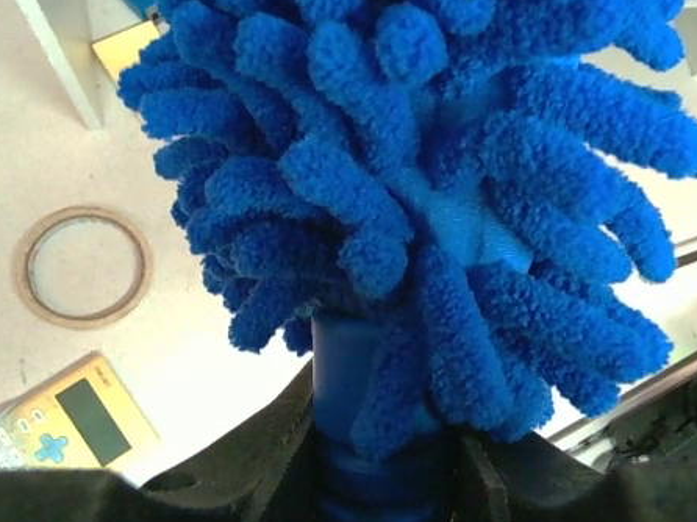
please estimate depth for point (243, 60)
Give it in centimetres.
8.1 centimetres
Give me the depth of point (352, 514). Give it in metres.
0.092 metres
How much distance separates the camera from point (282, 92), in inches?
3.3 inches
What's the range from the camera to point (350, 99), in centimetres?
7.7 centimetres
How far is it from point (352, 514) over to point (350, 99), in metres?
0.060 metres
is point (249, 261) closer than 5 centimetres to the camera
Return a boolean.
false
